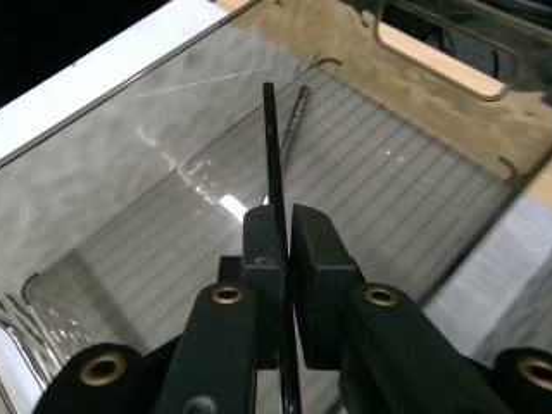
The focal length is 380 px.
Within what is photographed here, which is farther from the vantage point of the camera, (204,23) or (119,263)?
(204,23)

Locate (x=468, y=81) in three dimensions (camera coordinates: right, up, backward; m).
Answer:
(0.108, 0.070, -0.220)

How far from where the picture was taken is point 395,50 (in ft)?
0.79

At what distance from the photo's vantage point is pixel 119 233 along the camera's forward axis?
8.29 inches

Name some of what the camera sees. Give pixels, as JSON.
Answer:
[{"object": "thin black stick", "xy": [271, 147]}]

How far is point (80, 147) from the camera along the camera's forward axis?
17.0cm

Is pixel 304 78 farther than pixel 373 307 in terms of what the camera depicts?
Yes

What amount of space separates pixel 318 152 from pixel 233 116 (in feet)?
0.19

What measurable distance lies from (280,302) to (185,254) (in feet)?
0.46

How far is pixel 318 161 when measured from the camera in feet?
0.77

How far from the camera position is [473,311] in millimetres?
192

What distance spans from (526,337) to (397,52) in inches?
6.77

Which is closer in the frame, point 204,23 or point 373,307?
point 373,307

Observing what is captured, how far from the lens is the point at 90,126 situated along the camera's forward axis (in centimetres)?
16.7

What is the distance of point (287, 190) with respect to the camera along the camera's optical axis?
224 millimetres

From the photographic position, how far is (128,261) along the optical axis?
0.20 meters

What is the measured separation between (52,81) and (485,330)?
0.32 metres

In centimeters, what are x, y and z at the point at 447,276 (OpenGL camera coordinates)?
(8.8, -3.6, -20.0)
